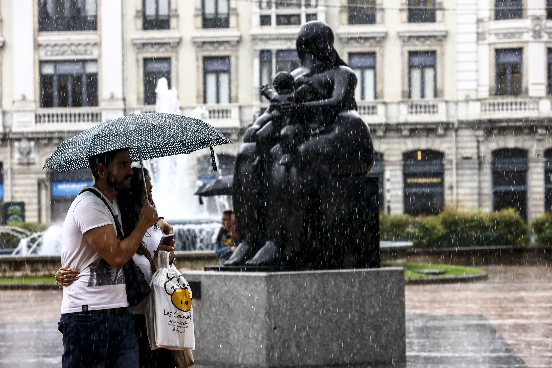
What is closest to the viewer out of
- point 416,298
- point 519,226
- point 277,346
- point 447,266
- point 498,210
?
point 277,346

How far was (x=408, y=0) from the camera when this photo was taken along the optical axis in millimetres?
59000

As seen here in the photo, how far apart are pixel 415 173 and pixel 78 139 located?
52636mm

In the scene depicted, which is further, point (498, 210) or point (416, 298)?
point (498, 210)

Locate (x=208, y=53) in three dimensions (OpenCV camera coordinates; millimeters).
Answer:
(-2880, -5570, 59400)

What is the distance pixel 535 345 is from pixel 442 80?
46.0 meters

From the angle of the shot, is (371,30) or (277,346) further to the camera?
(371,30)

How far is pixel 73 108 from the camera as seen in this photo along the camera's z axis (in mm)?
59150

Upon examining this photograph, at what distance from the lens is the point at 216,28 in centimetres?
5965

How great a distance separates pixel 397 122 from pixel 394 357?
156ft

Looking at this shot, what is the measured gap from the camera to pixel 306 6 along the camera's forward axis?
5935cm

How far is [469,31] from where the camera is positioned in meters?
58.0

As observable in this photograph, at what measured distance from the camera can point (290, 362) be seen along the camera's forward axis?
10295mm

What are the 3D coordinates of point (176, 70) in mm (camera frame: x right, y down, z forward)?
(-4229, -4840, 59450)

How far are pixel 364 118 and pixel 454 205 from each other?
18.4ft

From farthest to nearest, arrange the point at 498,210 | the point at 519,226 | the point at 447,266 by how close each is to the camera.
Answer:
1. the point at 498,210
2. the point at 519,226
3. the point at 447,266

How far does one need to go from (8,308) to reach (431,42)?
127ft

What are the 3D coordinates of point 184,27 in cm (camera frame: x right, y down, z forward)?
(-389, -666, 5950)

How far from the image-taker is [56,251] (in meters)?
35.7

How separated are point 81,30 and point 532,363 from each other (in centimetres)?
5025

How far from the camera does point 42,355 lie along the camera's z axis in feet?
42.3

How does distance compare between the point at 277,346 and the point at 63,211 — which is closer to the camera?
the point at 277,346

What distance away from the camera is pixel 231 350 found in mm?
10645
